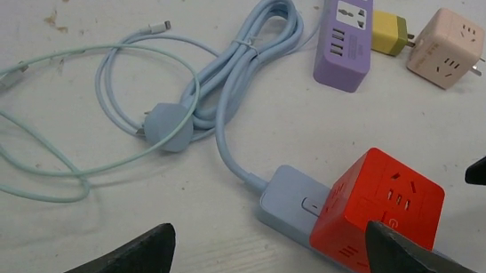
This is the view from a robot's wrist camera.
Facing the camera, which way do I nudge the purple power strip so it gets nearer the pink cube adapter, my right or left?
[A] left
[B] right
[A]
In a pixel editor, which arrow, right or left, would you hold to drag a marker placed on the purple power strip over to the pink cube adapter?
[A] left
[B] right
[B]
